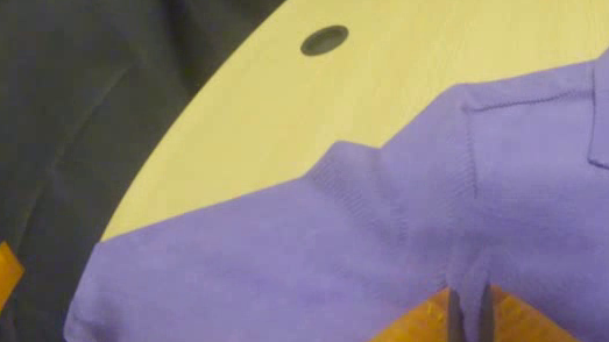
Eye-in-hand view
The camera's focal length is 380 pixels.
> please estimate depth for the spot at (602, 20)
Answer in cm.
Around 22.8 cm
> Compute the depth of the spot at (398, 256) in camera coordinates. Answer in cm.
Around 20.6 cm
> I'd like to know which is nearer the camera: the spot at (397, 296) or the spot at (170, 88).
The spot at (397, 296)
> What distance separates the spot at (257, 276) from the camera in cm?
Around 24.7 cm
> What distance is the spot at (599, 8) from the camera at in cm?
Around 23.7 cm
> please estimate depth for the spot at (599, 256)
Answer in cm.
Around 14.0 cm
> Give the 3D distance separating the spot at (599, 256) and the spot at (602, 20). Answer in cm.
Around 25.6 cm
